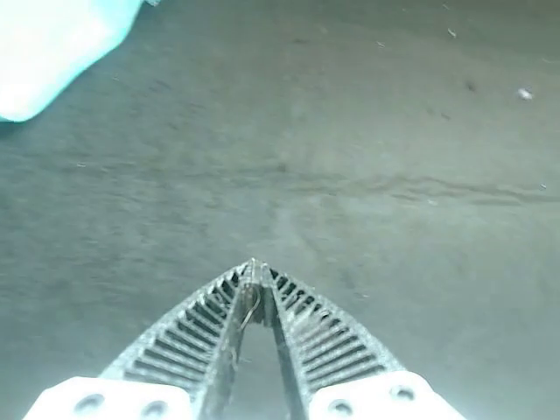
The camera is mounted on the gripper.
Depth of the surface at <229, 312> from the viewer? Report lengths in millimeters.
The camera is 103 millimeters from the surface at <229, 312>.
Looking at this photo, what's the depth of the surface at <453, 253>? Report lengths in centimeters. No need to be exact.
Roughly 21 centimeters from the viewpoint.
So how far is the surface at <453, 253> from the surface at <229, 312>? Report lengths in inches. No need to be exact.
6 inches or so.
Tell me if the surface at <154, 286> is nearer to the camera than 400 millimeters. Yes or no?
Yes
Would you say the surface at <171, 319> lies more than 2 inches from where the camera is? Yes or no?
Yes
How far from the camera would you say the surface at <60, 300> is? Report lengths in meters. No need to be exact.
Approximately 0.16 meters.
